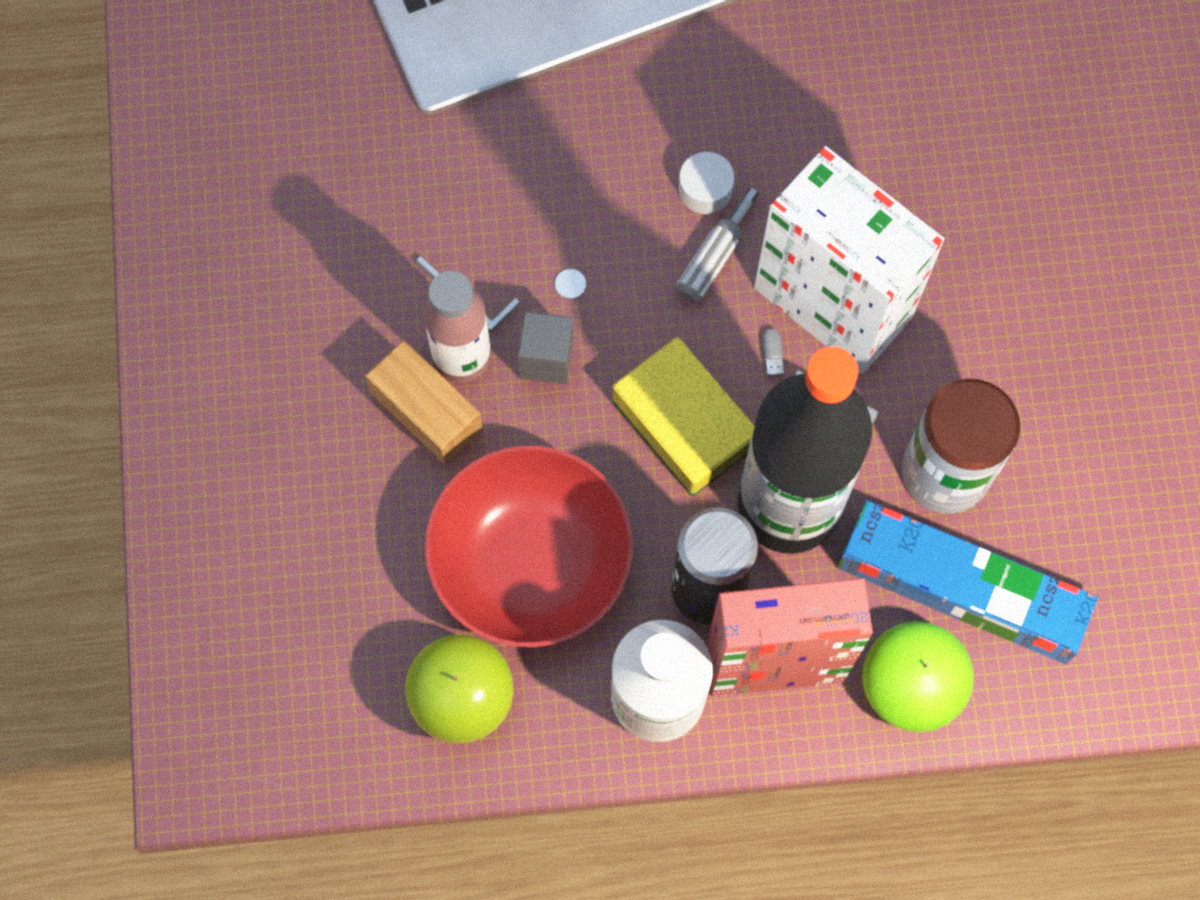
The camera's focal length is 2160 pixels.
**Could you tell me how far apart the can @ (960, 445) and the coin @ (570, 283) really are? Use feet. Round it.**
About 1 foot, straight-line.

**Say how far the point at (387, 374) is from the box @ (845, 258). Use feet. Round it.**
Best guess: 1 foot.

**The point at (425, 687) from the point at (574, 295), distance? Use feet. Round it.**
Straight line: 1 foot.

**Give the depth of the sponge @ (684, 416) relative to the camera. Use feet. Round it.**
5 feet or so.

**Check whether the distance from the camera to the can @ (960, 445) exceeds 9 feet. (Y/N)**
N

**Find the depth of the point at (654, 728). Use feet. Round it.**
Estimated at 5 feet.

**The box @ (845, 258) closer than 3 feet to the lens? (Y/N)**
N

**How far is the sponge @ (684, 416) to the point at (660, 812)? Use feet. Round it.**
I'd say 2 feet.

